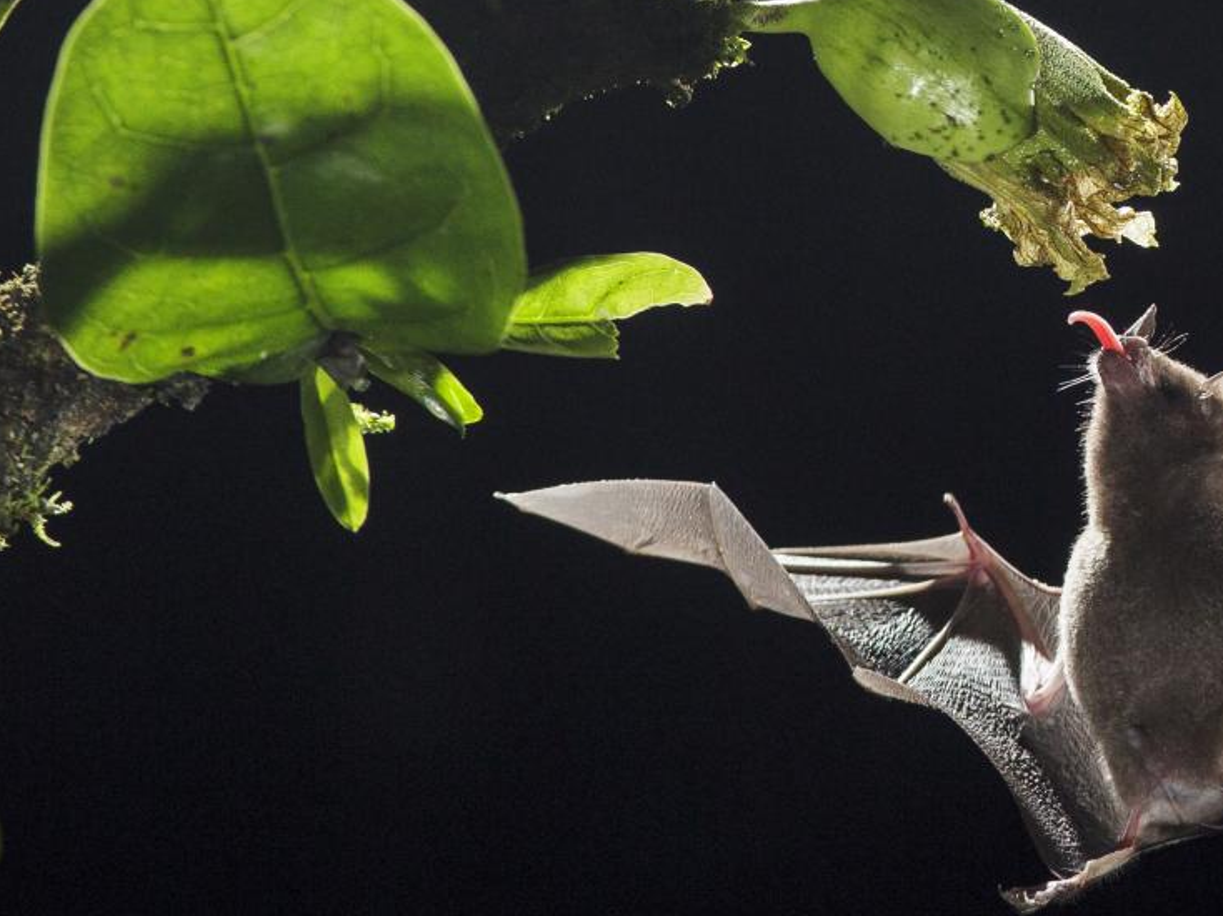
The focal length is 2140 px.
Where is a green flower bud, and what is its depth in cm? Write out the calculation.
Position in the image: (992, 109)
Endpoints: (752, 4), (1150, 214)
Span in pixels = √((1150 - 752)² + (214 - 4)²) = 450 px
Real span ≈ 5.9 cm
Distance from the camera = focal length × real span / span in pixels = 2140 × 5.9 / 450 = 28.1 cm
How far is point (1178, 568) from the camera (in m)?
0.350
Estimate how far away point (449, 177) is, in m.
0.212
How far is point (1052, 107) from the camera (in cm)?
28.5
